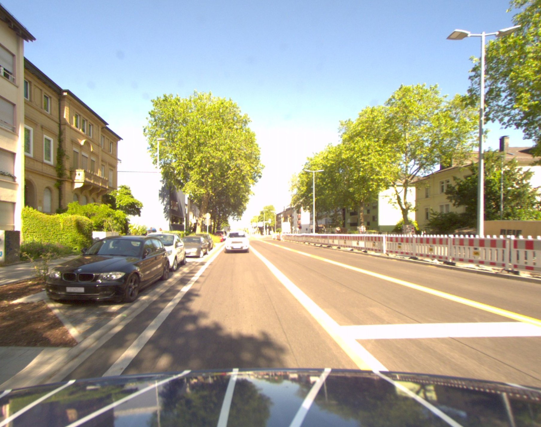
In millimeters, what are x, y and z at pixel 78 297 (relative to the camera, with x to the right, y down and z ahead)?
(-3605, 1564, 4556)

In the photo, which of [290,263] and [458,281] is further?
[290,263]

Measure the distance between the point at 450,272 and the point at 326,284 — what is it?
5.11 m

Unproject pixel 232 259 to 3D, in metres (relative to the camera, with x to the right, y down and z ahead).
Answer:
(-2.38, 2.76, 15.81)

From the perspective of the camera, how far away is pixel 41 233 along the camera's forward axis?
13.9 m

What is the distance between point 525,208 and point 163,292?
111ft

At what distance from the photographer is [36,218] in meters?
13.9

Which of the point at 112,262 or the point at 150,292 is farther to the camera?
the point at 150,292

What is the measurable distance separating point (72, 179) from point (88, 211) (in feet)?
10.2

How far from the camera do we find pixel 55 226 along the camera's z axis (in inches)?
550

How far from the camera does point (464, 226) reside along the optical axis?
33936 mm

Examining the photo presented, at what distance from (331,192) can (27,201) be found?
38.2 meters

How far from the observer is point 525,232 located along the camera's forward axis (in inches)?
716

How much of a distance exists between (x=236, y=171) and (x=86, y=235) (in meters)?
27.4

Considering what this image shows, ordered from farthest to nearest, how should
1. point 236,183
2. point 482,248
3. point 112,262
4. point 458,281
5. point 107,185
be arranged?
point 236,183, point 107,185, point 482,248, point 458,281, point 112,262

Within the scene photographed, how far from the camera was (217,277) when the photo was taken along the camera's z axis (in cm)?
970

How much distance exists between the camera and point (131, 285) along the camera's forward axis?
545 centimetres

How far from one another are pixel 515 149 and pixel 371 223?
27760 millimetres

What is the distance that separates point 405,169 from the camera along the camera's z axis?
34.0 metres

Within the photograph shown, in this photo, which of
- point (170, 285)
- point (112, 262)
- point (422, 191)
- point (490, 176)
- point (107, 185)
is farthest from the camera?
point (422, 191)

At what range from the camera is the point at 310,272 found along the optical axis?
1093 centimetres

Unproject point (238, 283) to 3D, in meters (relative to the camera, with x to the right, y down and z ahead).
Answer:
(-1.08, 2.24, 8.51)

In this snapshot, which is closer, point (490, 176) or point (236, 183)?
point (490, 176)
